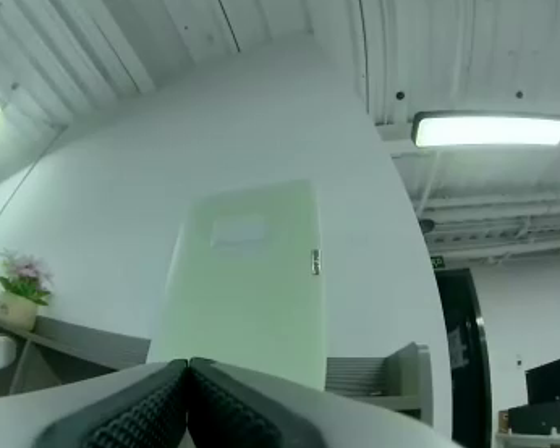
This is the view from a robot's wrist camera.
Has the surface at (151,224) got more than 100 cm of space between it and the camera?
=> nope
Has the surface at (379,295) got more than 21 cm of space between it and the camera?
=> yep
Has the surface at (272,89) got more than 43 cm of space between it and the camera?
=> yep
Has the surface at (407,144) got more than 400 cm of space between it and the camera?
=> nope
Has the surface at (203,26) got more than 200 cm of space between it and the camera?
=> nope
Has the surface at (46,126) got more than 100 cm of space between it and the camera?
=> yep
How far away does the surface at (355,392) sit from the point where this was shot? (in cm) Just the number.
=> 30.2
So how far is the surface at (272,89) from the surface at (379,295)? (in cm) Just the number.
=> 85.6
